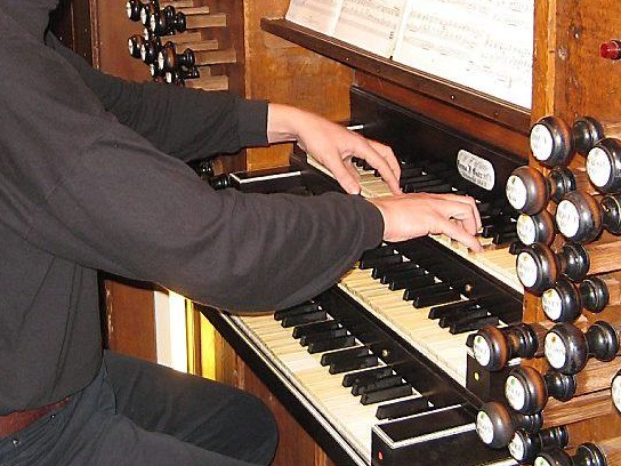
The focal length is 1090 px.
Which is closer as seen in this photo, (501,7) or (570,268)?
(570,268)

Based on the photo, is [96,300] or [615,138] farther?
[96,300]

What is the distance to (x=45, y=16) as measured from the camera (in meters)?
1.87

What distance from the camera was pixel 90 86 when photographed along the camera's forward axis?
243 centimetres

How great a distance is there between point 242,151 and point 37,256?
131 cm

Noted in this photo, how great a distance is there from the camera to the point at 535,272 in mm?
1541

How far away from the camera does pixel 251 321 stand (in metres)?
2.38

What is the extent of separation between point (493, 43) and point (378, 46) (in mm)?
408

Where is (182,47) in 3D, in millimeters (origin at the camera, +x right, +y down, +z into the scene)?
(-374, -541, 3137)

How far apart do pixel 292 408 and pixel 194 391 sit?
1.05ft

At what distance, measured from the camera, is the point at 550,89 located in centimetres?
163

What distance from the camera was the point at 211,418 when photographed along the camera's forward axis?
2.32 meters

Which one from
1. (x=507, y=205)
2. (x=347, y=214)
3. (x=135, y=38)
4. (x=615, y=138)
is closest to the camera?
(x=615, y=138)

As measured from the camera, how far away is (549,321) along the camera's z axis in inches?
66.1

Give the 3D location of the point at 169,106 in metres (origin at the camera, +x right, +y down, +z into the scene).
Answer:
(-0.33, -0.29, 2.49)

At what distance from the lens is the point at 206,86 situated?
10.5 feet

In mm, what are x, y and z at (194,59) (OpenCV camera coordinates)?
(-326, -488, 3035)

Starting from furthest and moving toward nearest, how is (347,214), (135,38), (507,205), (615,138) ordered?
(135,38), (507,205), (347,214), (615,138)

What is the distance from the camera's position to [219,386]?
2394 mm

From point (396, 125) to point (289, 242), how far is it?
973mm

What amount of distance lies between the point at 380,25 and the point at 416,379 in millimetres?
773

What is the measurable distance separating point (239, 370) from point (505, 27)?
159cm
